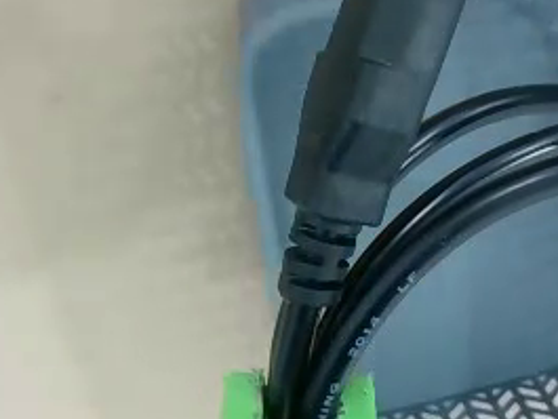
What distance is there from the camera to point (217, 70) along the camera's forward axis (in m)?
0.368

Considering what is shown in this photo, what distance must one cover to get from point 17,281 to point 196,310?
0.101m

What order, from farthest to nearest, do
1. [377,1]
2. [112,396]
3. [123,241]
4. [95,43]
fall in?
[112,396], [123,241], [95,43], [377,1]

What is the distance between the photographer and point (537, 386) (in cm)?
47.4

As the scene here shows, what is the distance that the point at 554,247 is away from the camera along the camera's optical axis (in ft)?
1.432

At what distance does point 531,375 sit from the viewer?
48.0 centimetres

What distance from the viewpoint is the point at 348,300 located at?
0.137 meters

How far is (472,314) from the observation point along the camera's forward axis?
45.1cm

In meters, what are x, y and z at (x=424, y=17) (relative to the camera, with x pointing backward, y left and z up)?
(-0.125, -0.024, 0.032)

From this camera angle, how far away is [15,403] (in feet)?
1.441

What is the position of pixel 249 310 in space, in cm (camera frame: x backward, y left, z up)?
(-43.0, 1.7, -5.7)

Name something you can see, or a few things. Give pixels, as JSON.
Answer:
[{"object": "basket", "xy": [335, 11]}]

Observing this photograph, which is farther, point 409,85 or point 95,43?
point 95,43

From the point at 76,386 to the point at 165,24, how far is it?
0.218 m

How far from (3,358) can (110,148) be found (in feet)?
0.483

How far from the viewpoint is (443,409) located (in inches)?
18.59

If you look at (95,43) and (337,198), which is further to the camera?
(95,43)

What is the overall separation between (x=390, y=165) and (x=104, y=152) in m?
0.272
